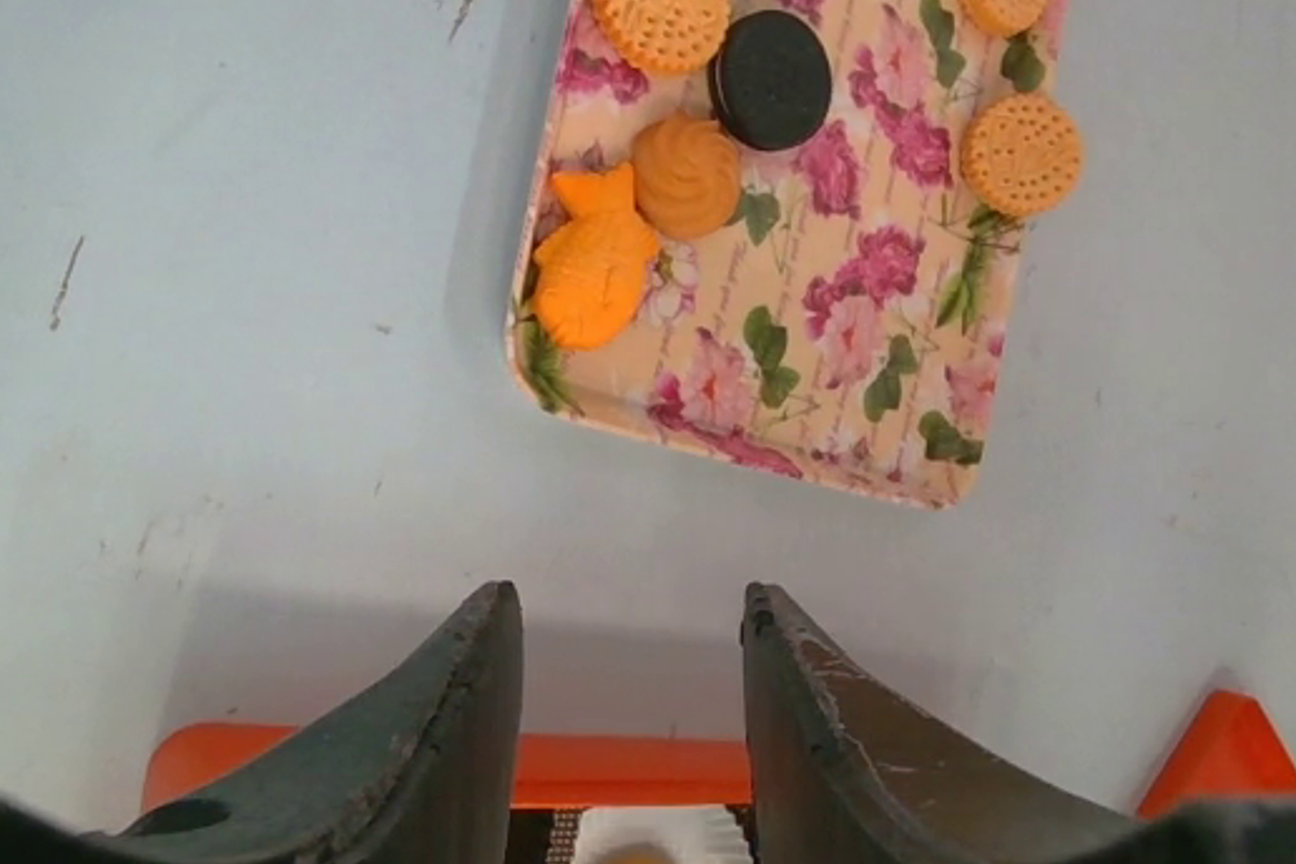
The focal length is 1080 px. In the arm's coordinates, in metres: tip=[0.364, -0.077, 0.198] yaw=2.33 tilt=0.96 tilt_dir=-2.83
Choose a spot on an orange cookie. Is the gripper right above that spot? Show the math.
Orange cookie: pixel (661, 1)
Going straight down, the gripper lands at: (289, 508)
Gap right in the picture: about 0.114 m
Gap up in the picture: about 0.159 m
Picture right, in the arm's axes = (cos(yaw), sin(yaw)) = (cos(2.33), sin(2.33)) = (-0.688, 0.725)
Picture up, in the arm's axes = (-sin(yaw), cos(yaw)) = (-0.725, -0.688)
Move = gap right * picture right + gap up * picture up = 0.114 * (-0.688, 0.725) + 0.159 * (-0.725, -0.688) = (-0.194, -0.027) m
Target = tip + move = (0.364, -0.077) + (-0.194, -0.027) = (0.170, -0.104) m
Length of the move = sqrt((-0.194)^2 + (-0.027)^2) = 0.196 m
Lined up (within 0.02 m)? 0.196 >= 0.02, so no
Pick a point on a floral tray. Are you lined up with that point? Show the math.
Floral tray: pixel (802, 365)
Going straight down, the gripper lands at: (289, 508)
Gap right in the picture: about 0.185 m
Gap up in the picture: about 0.045 m
Picture right, in the arm's axes = (cos(yaw), sin(yaw)) = (cos(2.33), sin(2.33)) = (-0.688, 0.725)
Picture up, in the arm's axes = (-sin(yaw), cos(yaw)) = (-0.725, -0.688)
Move = gap right * picture right + gap up * picture up = 0.185 * (-0.688, 0.725) + 0.045 * (-0.725, -0.688) = (-0.160, 0.103) m
Target = tip + move = (0.364, -0.077) + (-0.160, 0.103) = (0.204, 0.026) m
Length of the move = sqrt((-0.160)^2 + 0.103^2) = 0.190 m
Lined up (within 0.02 m)? 0.190 >= 0.02, so no
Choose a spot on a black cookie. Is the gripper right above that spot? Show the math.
Black cookie: pixel (772, 81)
Going straight down, the gripper lands at: (289, 508)
Gap right in the picture: about 0.158 m
Gap up in the picture: about 0.140 m
Picture right, in the arm's axes = (cos(yaw), sin(yaw)) = (cos(2.33), sin(2.33)) = (-0.688, 0.725)
Picture up, in the arm's axes = (-sin(yaw), cos(yaw)) = (-0.725, -0.688)
Move = gap right * picture right + gap up * picture up = 0.158 * (-0.688, 0.725) + 0.140 * (-0.725, -0.688) = (-0.210, 0.018) m
Target = tip + move = (0.364, -0.077) + (-0.210, 0.018) = (0.154, -0.059) m
Length of the move = sqrt((-0.210)^2 + 0.018^2) = 0.211 m
Lined up (within 0.02 m)? 0.211 >= 0.02, so no
